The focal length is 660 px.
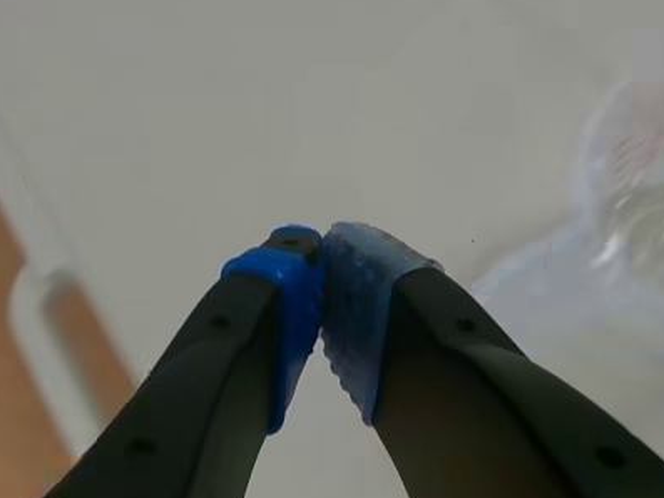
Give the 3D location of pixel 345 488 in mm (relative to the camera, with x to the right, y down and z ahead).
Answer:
(5, 98, 272)

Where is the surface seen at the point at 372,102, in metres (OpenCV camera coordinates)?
(0.020, -0.074, 0.336)

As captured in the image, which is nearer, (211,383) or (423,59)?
(211,383)

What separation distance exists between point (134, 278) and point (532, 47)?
0.23m

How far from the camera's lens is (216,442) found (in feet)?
0.23

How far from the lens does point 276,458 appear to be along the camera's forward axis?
279 mm

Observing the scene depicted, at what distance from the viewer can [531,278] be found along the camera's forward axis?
293 mm

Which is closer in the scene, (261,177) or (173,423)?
(173,423)

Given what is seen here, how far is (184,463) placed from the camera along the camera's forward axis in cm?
6.1

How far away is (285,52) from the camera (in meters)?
0.35

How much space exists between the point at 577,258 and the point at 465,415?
23.1 cm

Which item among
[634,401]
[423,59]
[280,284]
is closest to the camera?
[280,284]

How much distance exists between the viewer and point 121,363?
0.31m

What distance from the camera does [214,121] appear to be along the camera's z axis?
1.134ft

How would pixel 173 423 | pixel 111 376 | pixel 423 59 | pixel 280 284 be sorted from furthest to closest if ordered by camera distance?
1. pixel 423 59
2. pixel 111 376
3. pixel 280 284
4. pixel 173 423

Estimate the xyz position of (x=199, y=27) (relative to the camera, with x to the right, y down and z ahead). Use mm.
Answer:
(-76, -128, 369)

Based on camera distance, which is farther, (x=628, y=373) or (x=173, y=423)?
(x=628, y=373)

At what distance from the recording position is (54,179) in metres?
0.35

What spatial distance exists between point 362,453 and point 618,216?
14.9 cm

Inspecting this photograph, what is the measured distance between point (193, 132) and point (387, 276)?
26.7cm

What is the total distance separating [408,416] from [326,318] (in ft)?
0.09

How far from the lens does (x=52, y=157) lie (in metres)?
0.35

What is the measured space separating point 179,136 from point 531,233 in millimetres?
183
